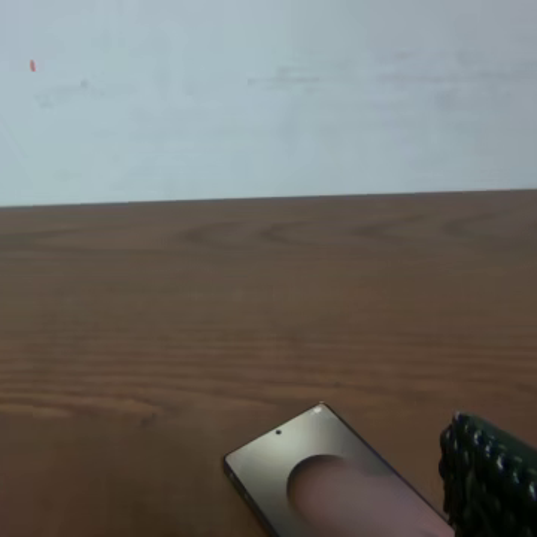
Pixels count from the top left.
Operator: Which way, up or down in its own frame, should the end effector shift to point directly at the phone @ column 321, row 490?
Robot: down
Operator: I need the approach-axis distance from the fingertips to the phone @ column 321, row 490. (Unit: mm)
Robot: 110 millimetres
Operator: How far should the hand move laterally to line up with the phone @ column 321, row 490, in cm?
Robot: 5 centimetres to the right
